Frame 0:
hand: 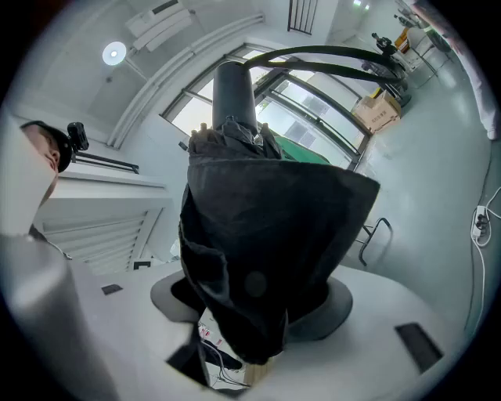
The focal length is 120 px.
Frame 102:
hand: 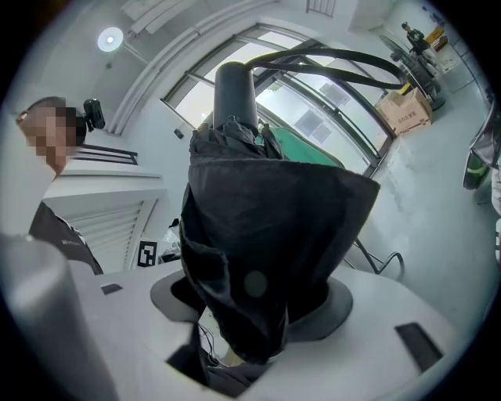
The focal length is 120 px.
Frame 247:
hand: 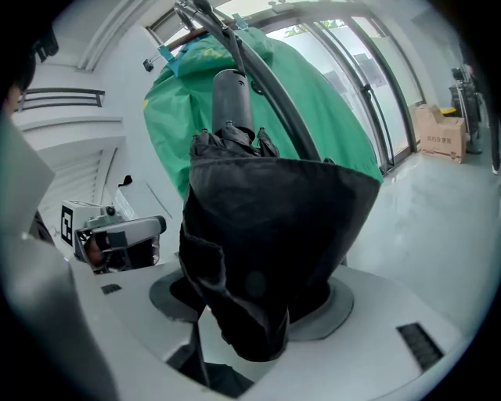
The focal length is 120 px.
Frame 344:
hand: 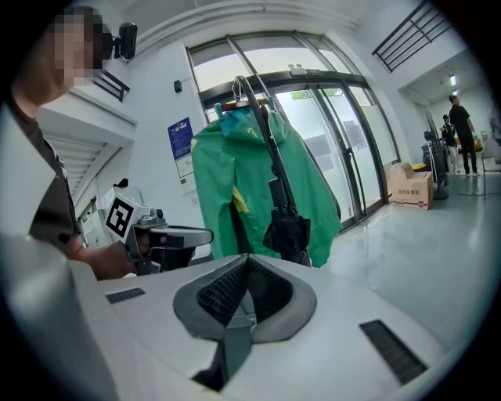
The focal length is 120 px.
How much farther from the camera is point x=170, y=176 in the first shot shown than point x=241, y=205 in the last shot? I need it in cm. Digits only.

159

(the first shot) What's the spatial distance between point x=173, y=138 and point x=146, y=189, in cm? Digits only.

114

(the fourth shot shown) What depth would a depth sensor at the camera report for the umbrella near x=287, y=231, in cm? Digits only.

24

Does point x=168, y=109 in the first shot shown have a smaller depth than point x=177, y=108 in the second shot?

No.

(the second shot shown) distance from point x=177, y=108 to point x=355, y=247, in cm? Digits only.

381

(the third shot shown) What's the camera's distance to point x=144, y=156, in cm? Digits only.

111

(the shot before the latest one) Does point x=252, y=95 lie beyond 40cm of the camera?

No.

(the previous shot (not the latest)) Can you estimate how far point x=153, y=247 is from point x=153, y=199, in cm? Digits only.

157

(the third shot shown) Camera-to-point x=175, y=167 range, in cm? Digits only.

18

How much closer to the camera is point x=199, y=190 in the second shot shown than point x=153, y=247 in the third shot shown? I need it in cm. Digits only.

7

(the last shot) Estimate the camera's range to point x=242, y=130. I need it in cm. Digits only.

36

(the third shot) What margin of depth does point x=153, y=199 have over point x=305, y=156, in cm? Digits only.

113

